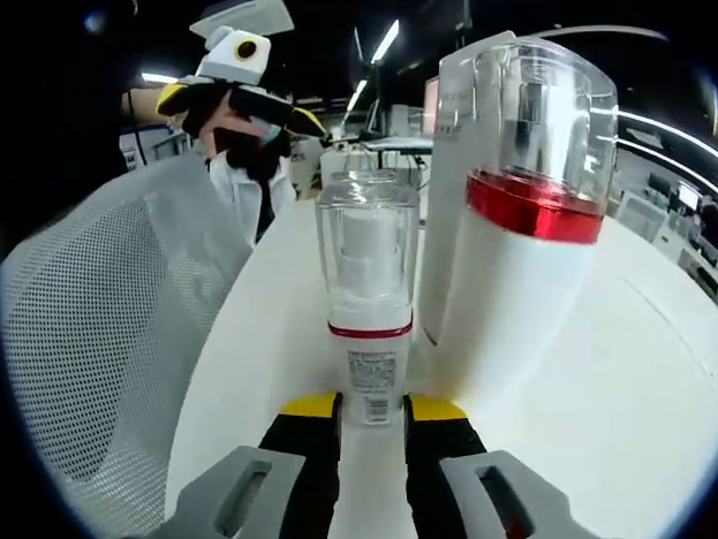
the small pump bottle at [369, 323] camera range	0.069 m
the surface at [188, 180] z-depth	0.245 m
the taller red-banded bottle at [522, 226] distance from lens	0.046 m
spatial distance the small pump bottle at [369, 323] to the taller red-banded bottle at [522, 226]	0.049 m
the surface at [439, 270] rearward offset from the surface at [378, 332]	0.042 m
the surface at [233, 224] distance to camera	0.330 m
